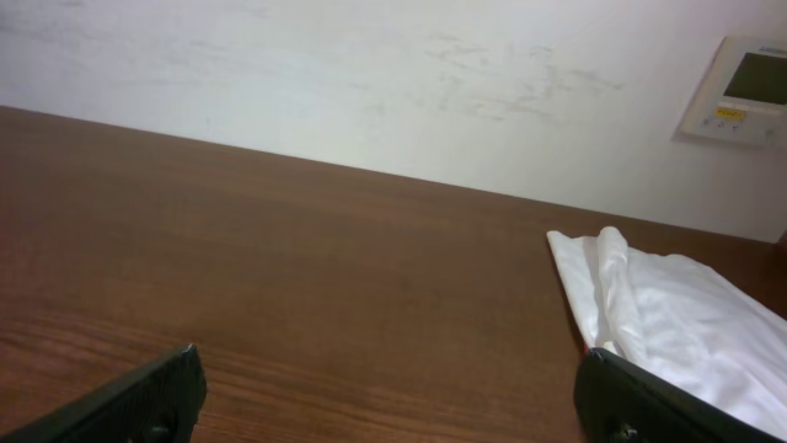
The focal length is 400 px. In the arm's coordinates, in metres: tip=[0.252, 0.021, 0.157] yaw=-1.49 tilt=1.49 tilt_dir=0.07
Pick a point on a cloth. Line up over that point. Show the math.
Cloth: at (659, 309)
Where the gripper would land: below the picture
Offset right in the picture: about 0.286 m
Offset up in the picture: about 0.235 m
Picture right, in the arm's axes = (cos(yaw), sin(yaw)) = (cos(-1.49), sin(-1.49)) = (0.081, -0.997)
Picture up, in the arm's axes = (-sin(yaw), cos(yaw)) = (0.997, 0.081)
Move = offset right * picture right + offset up * picture up = 0.286 * (0.081, -0.997) + 0.235 * (0.997, 0.081) = (0.257, -0.266) m
New position = tip + move = (0.252, 0.021) + (0.257, -0.266) = (0.509, -0.245) m
Length of the move = sqrt(0.257^2 + (-0.266)^2) = 0.370 m
Lined up already (within 0.02 m)? 0.370 >= 0.02, so no
